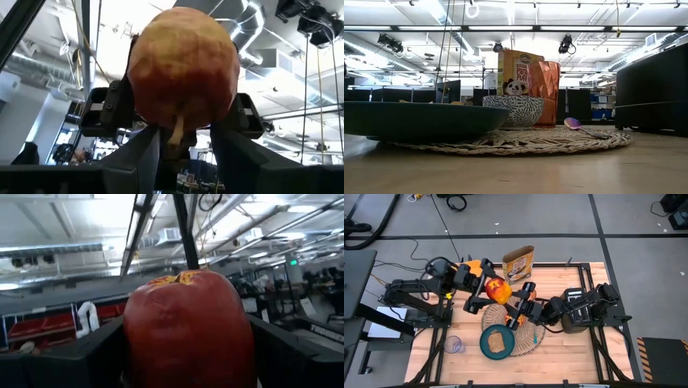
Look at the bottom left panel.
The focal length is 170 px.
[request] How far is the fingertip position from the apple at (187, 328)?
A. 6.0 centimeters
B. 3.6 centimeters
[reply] B
